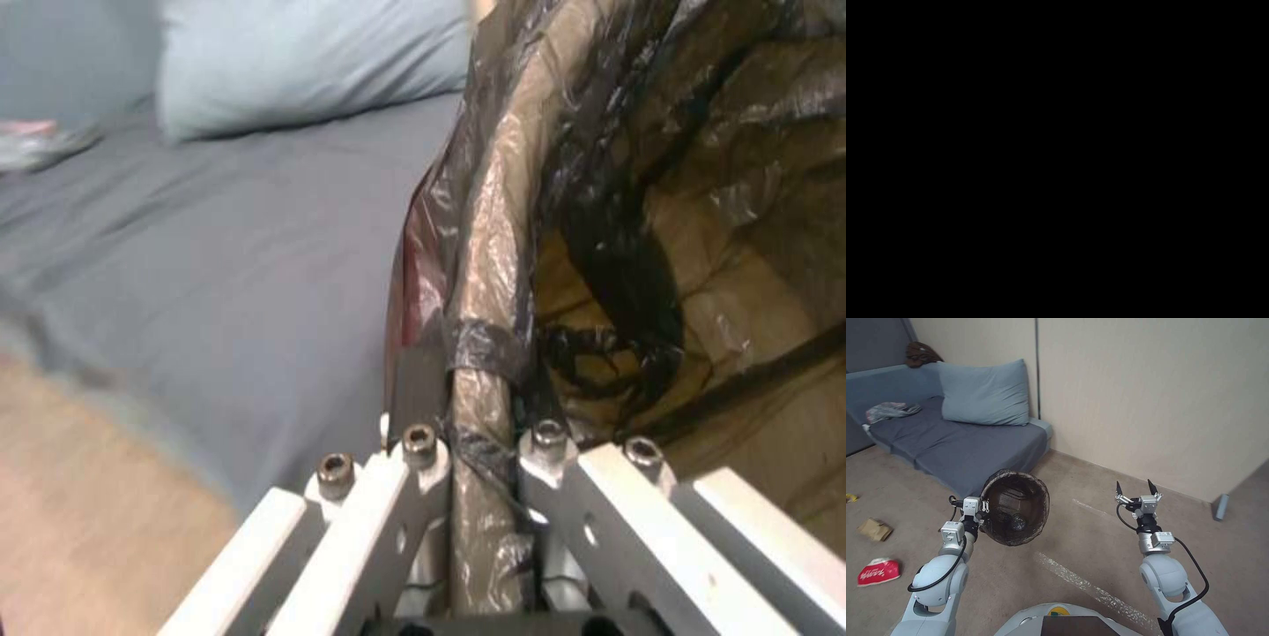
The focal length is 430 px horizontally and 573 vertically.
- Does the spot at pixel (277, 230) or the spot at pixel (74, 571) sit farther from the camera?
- The spot at pixel (74, 571).
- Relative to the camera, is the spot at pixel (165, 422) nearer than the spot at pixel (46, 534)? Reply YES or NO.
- YES.
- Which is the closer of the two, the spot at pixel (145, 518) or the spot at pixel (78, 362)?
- The spot at pixel (78, 362).
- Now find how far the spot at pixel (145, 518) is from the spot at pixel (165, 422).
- 0.430 metres.
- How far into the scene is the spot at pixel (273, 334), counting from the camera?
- 0.403 metres.
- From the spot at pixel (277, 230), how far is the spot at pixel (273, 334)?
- 0.179 metres.
